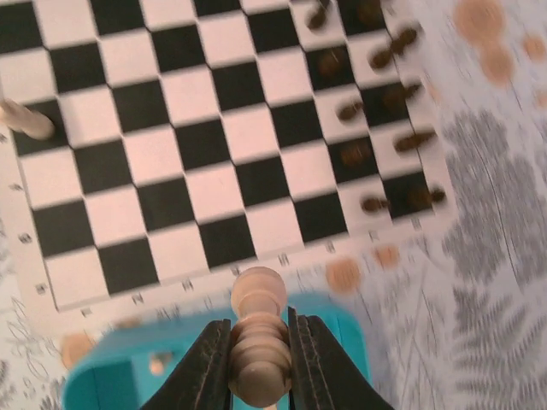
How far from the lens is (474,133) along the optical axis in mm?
311

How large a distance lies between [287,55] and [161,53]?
0.095 m

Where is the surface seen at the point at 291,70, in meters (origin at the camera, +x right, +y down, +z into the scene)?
(0.013, -0.104, 0.286)

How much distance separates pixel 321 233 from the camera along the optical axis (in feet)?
0.938

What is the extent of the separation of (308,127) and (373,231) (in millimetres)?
96

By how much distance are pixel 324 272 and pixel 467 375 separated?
148 millimetres

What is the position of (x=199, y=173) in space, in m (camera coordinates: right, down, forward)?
(-0.055, -0.023, 0.272)

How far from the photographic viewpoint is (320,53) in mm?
290

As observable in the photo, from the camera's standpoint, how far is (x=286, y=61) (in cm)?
28.6

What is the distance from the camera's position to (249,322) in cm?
8.6

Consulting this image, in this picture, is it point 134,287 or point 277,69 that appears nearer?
point 134,287

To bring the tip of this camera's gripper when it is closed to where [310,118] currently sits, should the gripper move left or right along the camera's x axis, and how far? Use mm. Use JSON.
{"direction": "right", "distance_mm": 31}

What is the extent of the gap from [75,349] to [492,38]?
0.413 meters

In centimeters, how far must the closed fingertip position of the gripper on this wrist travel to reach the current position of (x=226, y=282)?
18.2

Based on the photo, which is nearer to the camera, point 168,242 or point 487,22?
point 168,242

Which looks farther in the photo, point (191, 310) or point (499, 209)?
point (499, 209)

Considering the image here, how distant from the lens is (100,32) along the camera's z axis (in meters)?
0.264

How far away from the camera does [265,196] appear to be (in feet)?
0.918

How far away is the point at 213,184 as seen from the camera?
274 mm

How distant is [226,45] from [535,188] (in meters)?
0.282

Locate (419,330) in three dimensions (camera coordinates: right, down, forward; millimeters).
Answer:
(117, 101, 297)

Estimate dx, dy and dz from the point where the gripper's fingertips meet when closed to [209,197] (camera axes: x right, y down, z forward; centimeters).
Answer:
(-4.6, -4.0, 17.8)

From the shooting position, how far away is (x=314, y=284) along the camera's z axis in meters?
0.284

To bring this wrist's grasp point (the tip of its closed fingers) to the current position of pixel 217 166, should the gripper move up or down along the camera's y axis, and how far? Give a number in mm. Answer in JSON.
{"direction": "up", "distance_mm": 63}
